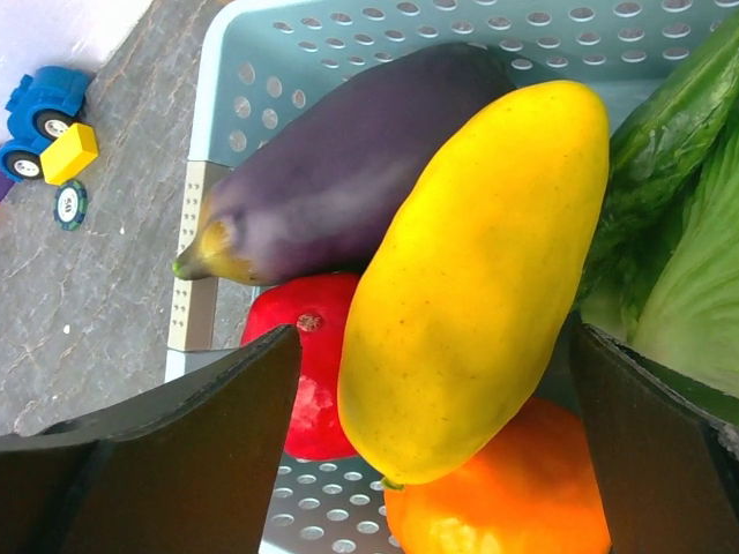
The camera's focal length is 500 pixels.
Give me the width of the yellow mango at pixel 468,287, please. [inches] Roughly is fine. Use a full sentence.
The yellow mango at pixel 468,287 is roughly 2 inches across.
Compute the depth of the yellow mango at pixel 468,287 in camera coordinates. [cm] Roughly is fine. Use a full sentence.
The distance from the camera to the yellow mango at pixel 468,287 is 12 centimetres.
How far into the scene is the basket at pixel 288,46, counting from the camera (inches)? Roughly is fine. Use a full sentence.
The camera is separated from the basket at pixel 288,46 by 8 inches.
